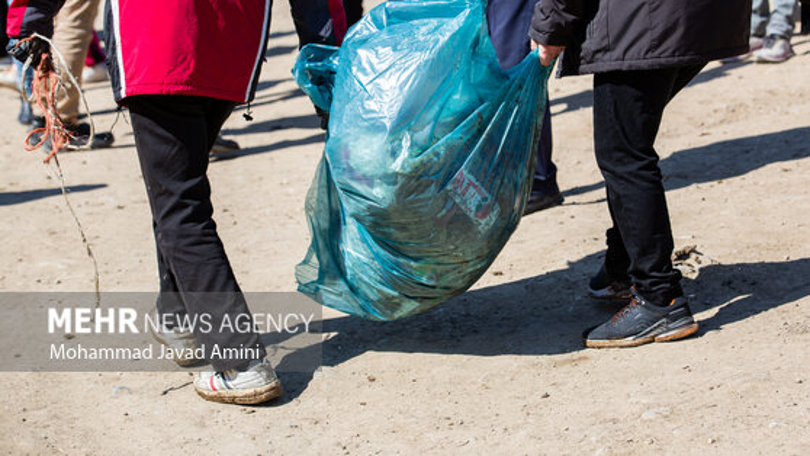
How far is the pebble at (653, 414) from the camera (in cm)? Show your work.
Opposite edges: (640, 415), (670, 411)
Real size ≈ 7.8 cm
Apparent size = sqrt((670 - 640)^2 + (415 - 411)^2) = 30 px
Focal length ≈ 1110 px
Depth = focal length * real size / apparent size = 1110 * 7.8 / 30 = 288.6 cm
